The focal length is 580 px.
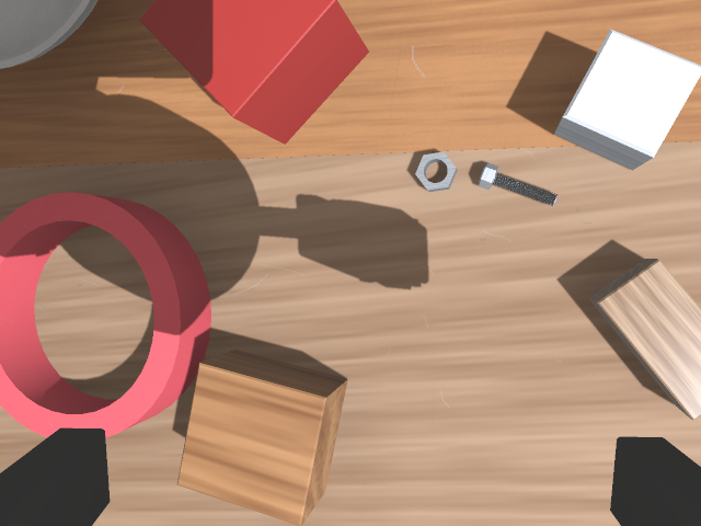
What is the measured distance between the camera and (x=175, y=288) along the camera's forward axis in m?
0.21

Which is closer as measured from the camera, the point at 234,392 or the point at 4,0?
the point at 234,392

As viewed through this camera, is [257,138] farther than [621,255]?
Yes

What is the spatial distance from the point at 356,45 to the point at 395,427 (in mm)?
142

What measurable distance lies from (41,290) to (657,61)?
0.835 ft

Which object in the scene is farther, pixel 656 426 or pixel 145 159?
pixel 145 159

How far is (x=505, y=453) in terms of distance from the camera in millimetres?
210

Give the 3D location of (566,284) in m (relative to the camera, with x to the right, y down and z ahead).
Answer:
(0.076, 0.008, 0.204)

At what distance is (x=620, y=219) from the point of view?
0.20m

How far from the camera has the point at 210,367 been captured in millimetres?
204

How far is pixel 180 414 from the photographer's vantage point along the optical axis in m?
0.24

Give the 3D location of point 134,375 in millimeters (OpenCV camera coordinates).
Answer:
(-92, 48, 247)

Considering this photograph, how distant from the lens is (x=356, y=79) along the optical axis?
221 millimetres

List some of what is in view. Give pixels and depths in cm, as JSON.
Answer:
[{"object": "bolt", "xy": [513, 185], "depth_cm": 20.2}, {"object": "nut", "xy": [431, 160], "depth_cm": 20.8}, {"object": "cube", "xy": [628, 100], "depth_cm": 17.1}, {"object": "block", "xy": [262, 434], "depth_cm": 20.0}]

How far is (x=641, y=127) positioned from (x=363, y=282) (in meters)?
0.11

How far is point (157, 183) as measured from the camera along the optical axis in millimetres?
242

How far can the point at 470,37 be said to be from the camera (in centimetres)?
21.0
